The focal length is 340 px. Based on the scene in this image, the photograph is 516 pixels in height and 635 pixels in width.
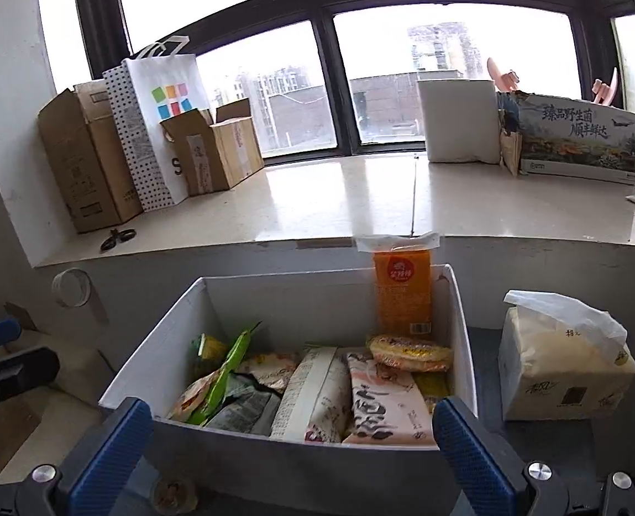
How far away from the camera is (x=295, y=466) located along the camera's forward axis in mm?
189

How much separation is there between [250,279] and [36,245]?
753mm

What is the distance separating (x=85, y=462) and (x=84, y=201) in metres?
0.920

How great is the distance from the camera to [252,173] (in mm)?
893

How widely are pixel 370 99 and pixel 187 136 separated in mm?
485

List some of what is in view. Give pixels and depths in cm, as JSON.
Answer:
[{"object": "tissue pack", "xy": [566, 363], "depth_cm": 23.0}, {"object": "white box", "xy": [295, 479], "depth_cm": 19.9}, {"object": "orange packet", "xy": [403, 296], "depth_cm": 33.1}]

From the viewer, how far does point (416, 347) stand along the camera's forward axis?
29.2 centimetres

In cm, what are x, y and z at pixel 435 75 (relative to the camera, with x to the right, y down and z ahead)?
(31.6, -48.9, 76.8)

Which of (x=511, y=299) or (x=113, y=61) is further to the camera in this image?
(x=113, y=61)

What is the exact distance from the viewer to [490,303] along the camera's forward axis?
382 mm

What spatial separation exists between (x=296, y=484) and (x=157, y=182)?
775 millimetres

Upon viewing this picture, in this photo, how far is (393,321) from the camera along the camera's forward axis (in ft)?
1.144

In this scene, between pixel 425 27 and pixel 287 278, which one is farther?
pixel 425 27

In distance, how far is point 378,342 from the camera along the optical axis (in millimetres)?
306

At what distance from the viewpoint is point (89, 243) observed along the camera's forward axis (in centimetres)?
68.9

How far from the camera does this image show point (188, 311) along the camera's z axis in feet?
1.206

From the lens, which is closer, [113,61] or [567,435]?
[567,435]

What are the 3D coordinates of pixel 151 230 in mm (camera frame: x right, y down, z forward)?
(-334, -64, 631)
